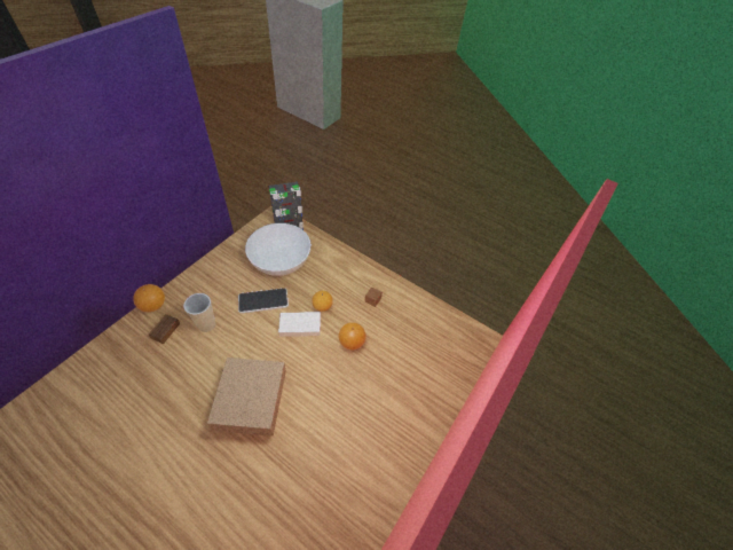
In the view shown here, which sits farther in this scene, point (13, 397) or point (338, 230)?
point (338, 230)

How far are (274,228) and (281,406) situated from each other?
1.823ft

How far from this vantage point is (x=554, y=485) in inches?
69.57

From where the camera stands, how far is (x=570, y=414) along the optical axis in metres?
1.969

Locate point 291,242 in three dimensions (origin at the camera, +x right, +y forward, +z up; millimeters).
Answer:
(-241, 1310, 105)

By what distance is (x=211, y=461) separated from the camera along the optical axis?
92.0 centimetres

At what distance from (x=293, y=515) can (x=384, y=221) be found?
6.685 ft

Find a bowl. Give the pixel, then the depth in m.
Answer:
(278, 249), 1.310 m

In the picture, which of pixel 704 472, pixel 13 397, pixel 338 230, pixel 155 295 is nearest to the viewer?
pixel 155 295

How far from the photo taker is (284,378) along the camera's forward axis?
1.050 m

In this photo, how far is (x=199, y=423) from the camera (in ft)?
3.179

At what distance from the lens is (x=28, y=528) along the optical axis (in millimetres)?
820

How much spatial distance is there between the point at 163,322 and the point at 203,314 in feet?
0.471

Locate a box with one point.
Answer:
[247, 397]

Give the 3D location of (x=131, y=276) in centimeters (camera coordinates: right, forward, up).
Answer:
(-85.5, 148.4, -0.6)

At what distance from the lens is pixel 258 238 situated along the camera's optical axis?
1.274 metres

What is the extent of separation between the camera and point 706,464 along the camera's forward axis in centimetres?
186.5

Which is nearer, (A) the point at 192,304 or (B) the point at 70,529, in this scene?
(B) the point at 70,529

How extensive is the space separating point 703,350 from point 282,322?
238.6 centimetres
